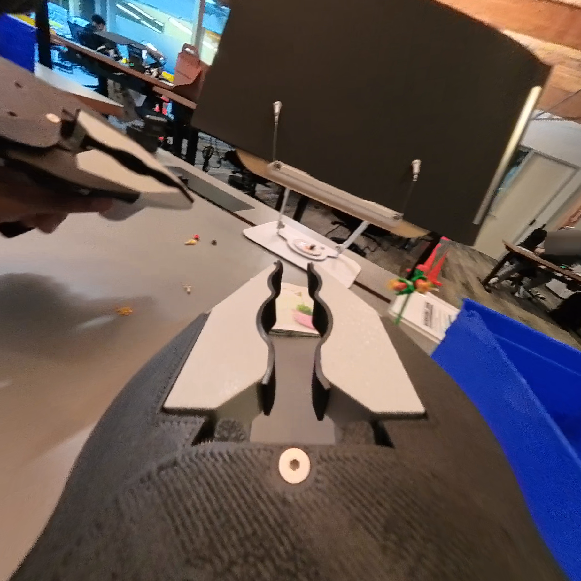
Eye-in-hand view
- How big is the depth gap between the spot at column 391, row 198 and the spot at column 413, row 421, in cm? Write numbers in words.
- Thirty-two centimetres.
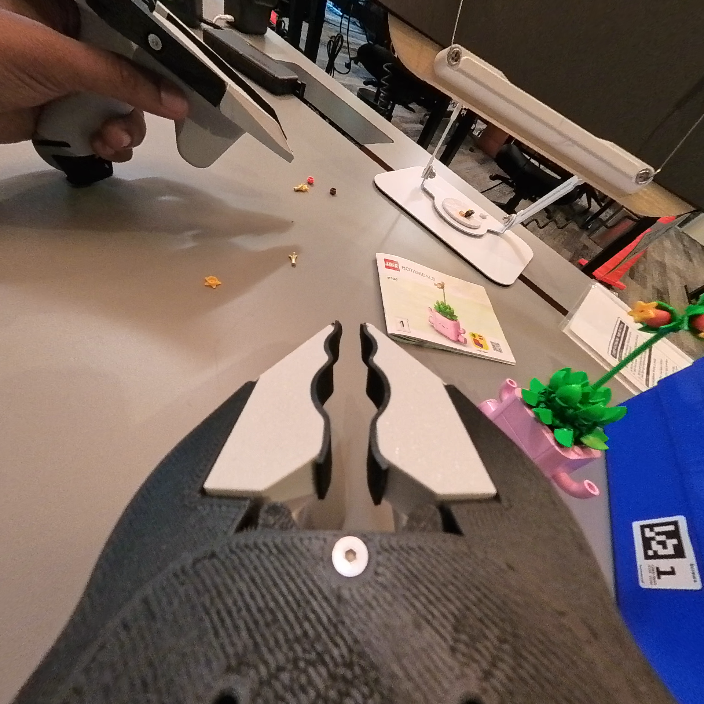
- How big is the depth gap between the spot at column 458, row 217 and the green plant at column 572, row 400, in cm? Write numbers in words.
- Twenty-three centimetres.
